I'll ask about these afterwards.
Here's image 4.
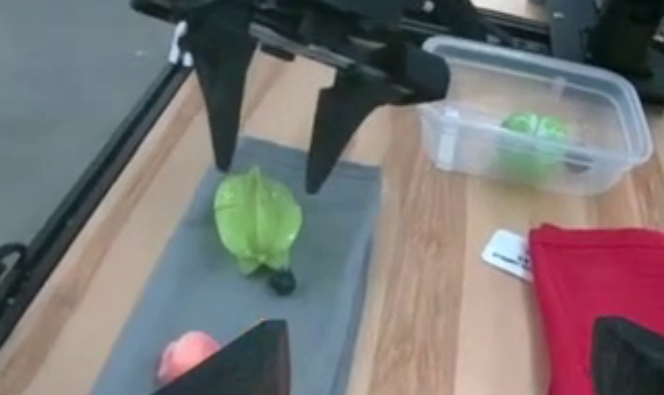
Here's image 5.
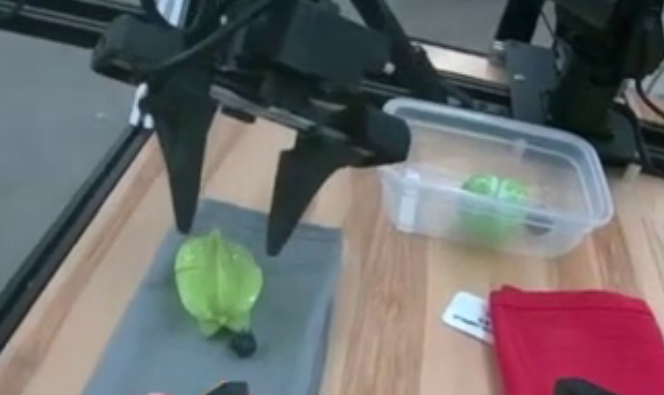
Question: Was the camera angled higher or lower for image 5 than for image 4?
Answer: Higher

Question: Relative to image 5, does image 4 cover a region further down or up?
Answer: Down

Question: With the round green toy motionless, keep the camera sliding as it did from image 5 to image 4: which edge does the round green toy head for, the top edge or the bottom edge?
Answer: The top edge

